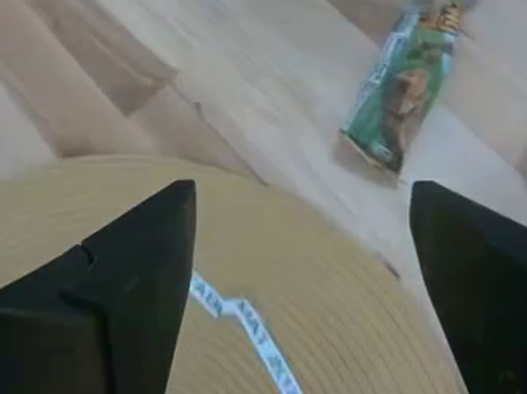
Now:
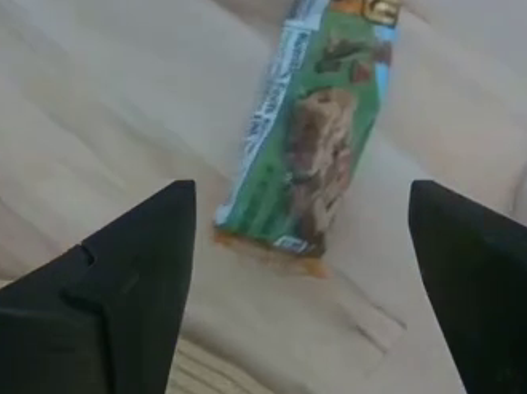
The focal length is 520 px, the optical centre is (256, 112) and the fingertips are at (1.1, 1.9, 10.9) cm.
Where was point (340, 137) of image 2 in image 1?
[418, 94]
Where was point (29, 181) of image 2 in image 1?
[223, 107]
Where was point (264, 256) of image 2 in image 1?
[362, 164]
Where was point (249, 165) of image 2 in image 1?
[361, 105]
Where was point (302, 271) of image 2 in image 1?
[387, 175]
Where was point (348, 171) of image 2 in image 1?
[421, 114]
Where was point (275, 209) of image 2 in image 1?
[376, 128]
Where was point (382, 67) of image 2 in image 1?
[447, 56]
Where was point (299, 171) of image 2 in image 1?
[392, 110]
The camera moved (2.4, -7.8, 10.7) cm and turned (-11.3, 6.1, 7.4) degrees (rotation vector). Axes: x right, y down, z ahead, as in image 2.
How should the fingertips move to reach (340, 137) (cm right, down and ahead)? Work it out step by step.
In image 1: (418, 94)
Lens distortion: small
Without the rotation = (418, 94) rotated by (11.3, -6.1, -7.4) degrees = (353, -26)
Shift in y = -26 − 137 = -163 px
Pixels from centre = -26 − 112 = -138 px
Depth = (focal length × move down − pixels from centre × move ahead) / shift = (520 × (-7.8) − (-138) × 10.7) / (-163) = (-4056 − (-1476.6)) / (-163) = -2579.4 / (-163) = 15.8 cm
Right of the camera = (x − centre x) × depth / focal length = (340 − 256) × 15.8 / 520 = 2.6 cm
Down from the camera = (y − centre y) × depth / focal length = (137 − 112) × 15.8 / 520 = 0.8 cm
Offset = (right, down, depth) − fingertips = (2.6, 0.8, 15.8) − (1.1, 1.9, 10.9) = (1.5, -1.1, 4.9) cm
Would closing now pinch that exact spot? no
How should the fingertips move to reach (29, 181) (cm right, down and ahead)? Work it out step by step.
In image 1: (223, 107)
Lens distortion: small
Without the rotation = (223, 107) rotated by (11.3, -6.1, -7.4) degrees = (158, 11)
Shift in y = 11 − 181 = -170 px
Pixels from centre = 11 − 112 = -101 px
Depth = (focal length × move down − pixels from centre × move ahead) / shift = (520 × (-7.8) − (-101) × 10.7) / (-170) = (-4056 − (-1080.7)) / (-170) = -2975.3 / (-170) = 17.5 cm
Right of the camera = (x − centre x) × depth / focal length = (29 − 256) × 17.5 / 520 = -7.6 cm
Down from the camera = (y − centre y) × depth / focal length = (181 − 112) × 17.5 / 520 = 2.3 cm
Offset = (right, down, depth) − fingertips = (-7.6, 2.3, 17.5) − (1.1, 1.9, 10.9) = (-8.7, 0.4, 6.6) cm
Would closing now pinch that exact spot? no
